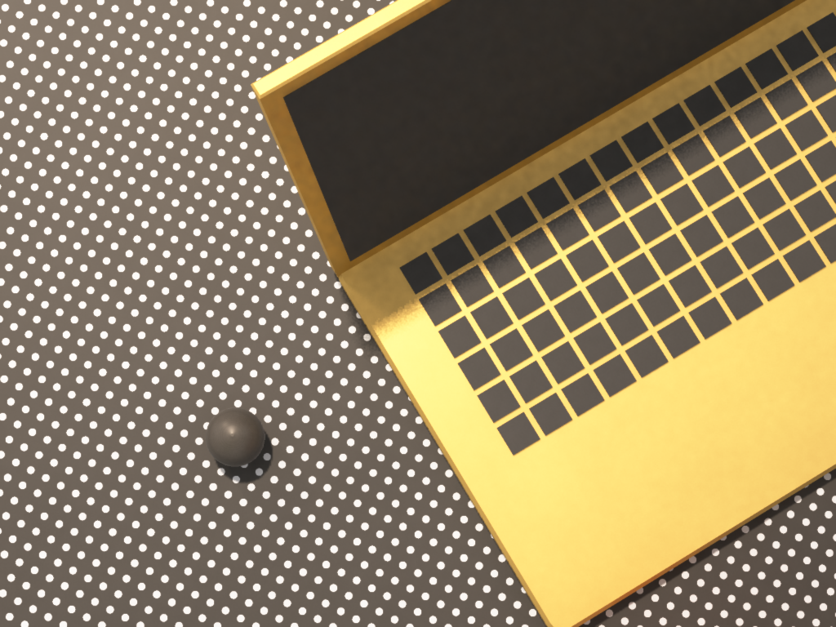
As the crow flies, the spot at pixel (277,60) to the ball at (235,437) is 20.2 centimeters.
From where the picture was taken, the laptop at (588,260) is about 85.9 centimeters away.
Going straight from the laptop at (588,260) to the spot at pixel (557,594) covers 16.9 centimeters.
